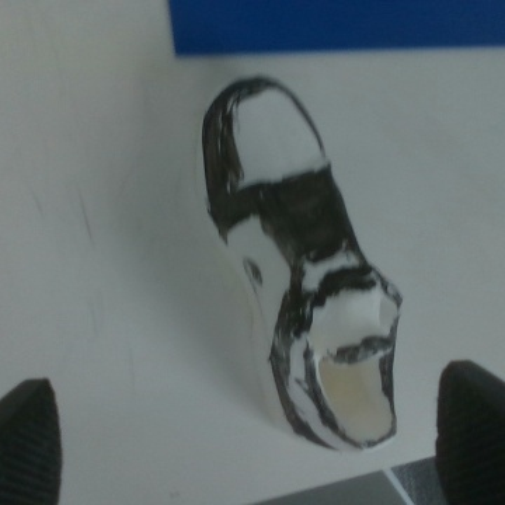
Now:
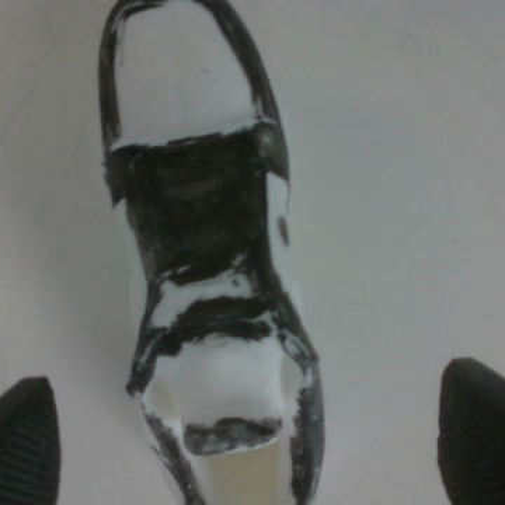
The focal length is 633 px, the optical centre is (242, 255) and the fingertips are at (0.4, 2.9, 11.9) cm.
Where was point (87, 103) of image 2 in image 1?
[182, 164]
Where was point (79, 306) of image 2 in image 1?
[185, 312]
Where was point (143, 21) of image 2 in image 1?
[249, 104]
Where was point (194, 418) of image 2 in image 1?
[342, 343]
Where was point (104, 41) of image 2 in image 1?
[217, 118]
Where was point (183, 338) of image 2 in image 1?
[325, 295]
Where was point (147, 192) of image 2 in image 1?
[277, 210]
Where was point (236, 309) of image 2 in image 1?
[353, 272]
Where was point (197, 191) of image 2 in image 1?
[307, 207]
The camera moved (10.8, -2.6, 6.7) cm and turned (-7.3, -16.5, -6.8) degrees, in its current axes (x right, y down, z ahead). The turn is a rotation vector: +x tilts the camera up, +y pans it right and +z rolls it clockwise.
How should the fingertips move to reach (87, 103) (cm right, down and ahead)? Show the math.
Match in image 1: (182, 164)
Lens distortion: small
Without the rotation = (182, 164) rotated by (7.3, 16.5, 6.8) degrees = (384, 81)
Parallax in x = 384 − 87 = 297 px
Pixels from centre = 384 − 242 = 142 px
Depth = (focal length × move right − pixels from centre × move ahead) / parallax = (633 × 10.8 − 142 × 6.7) / 297 = (6836.4 − 951.4) / 297 = 5885 / 297 = 19.8 cm
Right of the camera = (x − centre x) × depth / focal length = (87 − 242) × 19.8 / 633 = -4.8 cm
Down from the camera = (y − centre y) × depth / focal length = (103 − 255) × 19.8 / 633 = -4.8 cm
Offset = (right, down, depth) − fingertips = (-4.8, -4.8, 19.8) − (0.4, 2.9, 11.9) = (-5.2, -7.7, 7.9) cm
Would the fingertips close on that exact spot? no
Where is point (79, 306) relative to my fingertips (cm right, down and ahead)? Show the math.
Match in image 1: (185, 312)
Lens distortion: small
Without the rotation = (185, 312) rotated by (7.3, 16.5, 6.8) degrees = (367, 235)
Parallax in x = 367 − 79 = 288 px
Pixels from centre = 367 − 242 = 125 px
Depth = (focal length × move right − pixels from centre × move ahead) / parallax = (633 × 10.8 − 125 × 6.7) / 288 = (6836.4 − 837.5) / 288 = 5998.9 / 288 = 20.8 cm
Right of the camera = (x − centre x) × depth / focal length = (79 − 242) × 20.8 / 633 = -5.4 cm
Down from the camera = (y − centre y) × depth / focal length = (306 − 255) × 20.8 / 633 = 1.7 cm
Offset = (right, down, depth) − fingertips = (-5.4, 1.7, 20.8) − (0.4, 2.9, 11.9) = (-5.8, -1.2, 8.9) cm
Would the fingertips close on that exact spot? no
